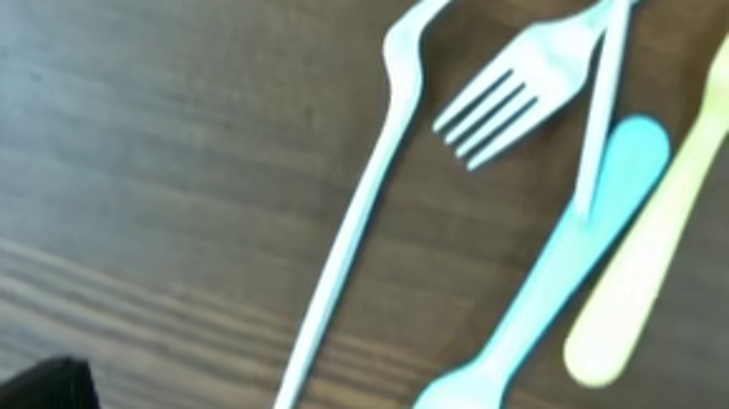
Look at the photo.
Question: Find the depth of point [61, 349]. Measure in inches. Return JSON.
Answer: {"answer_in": 10.5}

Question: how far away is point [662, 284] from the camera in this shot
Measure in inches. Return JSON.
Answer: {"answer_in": 10.9}

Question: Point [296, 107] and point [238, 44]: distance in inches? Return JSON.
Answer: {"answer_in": 1.1}

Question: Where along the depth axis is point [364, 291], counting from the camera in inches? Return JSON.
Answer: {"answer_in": 10.7}

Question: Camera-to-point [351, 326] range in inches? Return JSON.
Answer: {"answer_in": 10.7}

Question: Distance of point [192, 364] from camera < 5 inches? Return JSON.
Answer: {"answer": false}

